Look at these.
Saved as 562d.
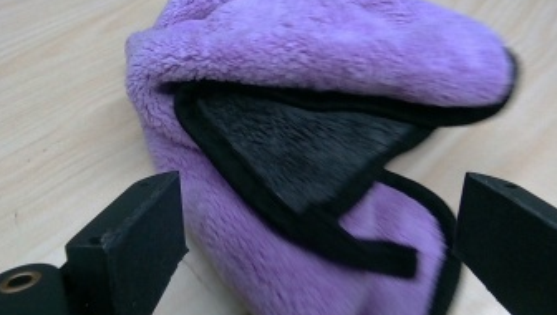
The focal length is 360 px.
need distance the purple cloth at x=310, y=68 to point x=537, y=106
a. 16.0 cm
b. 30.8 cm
a
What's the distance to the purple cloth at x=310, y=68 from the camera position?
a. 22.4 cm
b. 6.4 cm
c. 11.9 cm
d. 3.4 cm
c
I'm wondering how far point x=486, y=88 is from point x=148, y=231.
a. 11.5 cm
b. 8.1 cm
a
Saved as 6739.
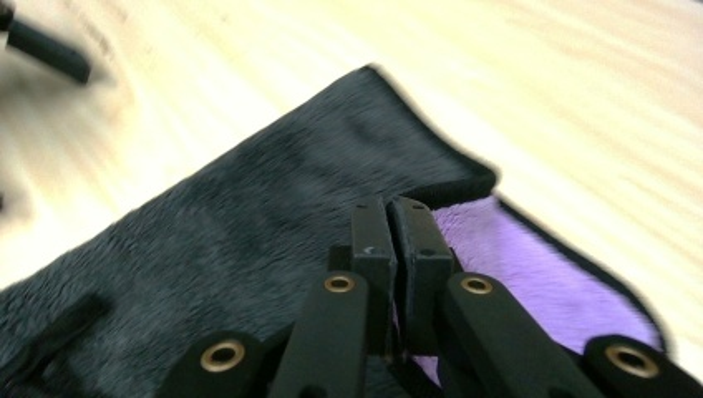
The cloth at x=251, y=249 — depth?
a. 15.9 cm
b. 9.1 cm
a
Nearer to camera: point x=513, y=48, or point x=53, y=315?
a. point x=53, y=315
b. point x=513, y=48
a
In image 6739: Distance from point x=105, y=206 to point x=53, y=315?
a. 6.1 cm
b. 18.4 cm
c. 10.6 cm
a
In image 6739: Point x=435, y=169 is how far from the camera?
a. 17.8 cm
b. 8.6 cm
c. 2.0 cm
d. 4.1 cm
a
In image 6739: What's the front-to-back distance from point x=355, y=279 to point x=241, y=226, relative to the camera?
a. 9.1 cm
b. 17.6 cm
a
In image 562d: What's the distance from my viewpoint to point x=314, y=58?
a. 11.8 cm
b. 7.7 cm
a
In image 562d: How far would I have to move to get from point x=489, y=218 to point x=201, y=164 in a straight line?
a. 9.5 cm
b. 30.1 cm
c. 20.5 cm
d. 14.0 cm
a
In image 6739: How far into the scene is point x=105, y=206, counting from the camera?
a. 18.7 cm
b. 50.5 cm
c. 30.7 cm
a
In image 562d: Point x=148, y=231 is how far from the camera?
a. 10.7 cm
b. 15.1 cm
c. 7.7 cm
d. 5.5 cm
c
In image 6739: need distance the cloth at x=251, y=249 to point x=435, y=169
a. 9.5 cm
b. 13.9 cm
a
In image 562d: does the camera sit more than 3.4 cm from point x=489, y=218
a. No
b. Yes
b
